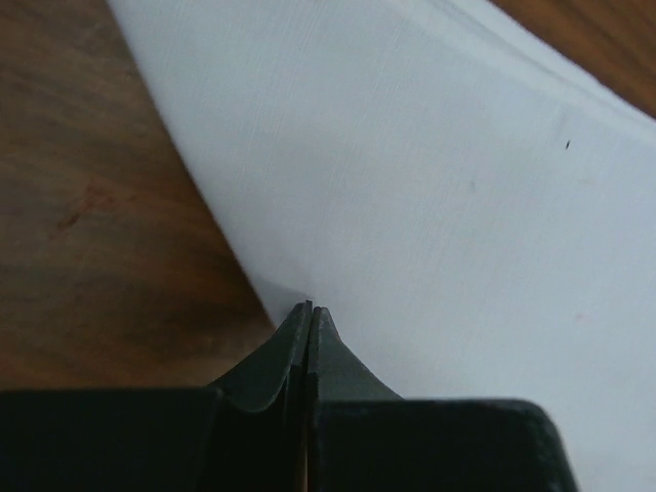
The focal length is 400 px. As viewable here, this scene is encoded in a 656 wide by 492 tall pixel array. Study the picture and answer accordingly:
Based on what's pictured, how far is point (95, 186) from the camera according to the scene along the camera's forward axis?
124mm

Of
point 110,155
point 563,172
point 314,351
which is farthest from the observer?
point 563,172

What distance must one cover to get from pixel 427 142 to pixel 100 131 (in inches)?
4.49

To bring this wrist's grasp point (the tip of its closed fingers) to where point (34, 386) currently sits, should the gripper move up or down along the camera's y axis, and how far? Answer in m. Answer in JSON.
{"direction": "down", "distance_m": 0.022}

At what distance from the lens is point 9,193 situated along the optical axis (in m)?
0.12

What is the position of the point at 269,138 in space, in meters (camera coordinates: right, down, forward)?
(-0.023, -0.038, 0.137)

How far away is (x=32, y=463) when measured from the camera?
0.03 m

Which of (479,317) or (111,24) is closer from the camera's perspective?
(111,24)

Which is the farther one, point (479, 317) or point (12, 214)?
point (479, 317)

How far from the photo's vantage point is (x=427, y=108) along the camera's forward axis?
0.15 meters

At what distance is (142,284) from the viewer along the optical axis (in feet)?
0.45

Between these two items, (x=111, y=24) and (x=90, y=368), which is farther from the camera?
(x=90, y=368)

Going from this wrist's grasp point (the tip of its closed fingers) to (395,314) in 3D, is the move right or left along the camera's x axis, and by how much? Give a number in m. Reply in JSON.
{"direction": "right", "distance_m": 0.034}

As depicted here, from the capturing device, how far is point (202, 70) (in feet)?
0.41

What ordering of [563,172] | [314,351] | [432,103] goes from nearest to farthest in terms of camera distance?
[314,351] < [432,103] < [563,172]

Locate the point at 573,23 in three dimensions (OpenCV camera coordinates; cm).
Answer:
(10.0, -9.4, 16.5)

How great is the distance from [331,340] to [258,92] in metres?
0.08

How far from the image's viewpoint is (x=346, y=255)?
0.16 m

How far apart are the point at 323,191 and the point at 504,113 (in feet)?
0.28

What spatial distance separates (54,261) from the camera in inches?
4.94

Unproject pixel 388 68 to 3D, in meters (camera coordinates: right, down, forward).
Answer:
(0.020, -0.066, 0.144)

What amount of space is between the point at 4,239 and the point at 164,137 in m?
0.06

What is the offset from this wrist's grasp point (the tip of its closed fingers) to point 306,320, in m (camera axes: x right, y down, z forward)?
(-0.001, -0.002, -0.022)

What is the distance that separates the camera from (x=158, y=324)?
5.55 inches

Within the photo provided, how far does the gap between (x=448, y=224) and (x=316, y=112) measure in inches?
2.88

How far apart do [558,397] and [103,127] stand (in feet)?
0.83

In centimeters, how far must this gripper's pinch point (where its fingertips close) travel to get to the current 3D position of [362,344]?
3.5
